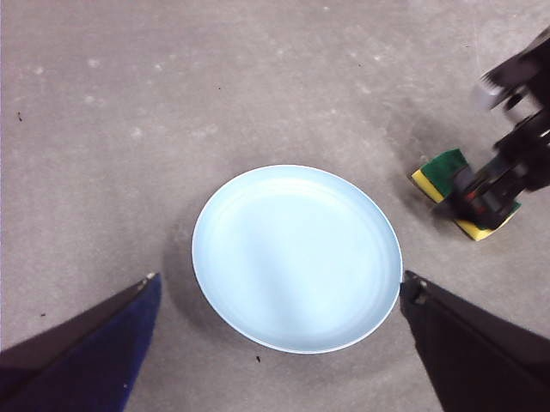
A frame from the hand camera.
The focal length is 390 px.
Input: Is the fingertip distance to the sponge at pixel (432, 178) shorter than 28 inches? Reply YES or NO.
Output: YES
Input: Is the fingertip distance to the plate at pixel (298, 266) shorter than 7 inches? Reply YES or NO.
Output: NO
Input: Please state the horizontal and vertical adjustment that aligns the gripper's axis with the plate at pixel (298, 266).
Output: 0.7 inches right, 4.6 inches down
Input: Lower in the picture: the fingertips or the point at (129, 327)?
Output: the point at (129, 327)
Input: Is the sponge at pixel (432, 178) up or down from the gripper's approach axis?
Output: down
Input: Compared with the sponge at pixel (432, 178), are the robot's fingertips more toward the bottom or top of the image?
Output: bottom
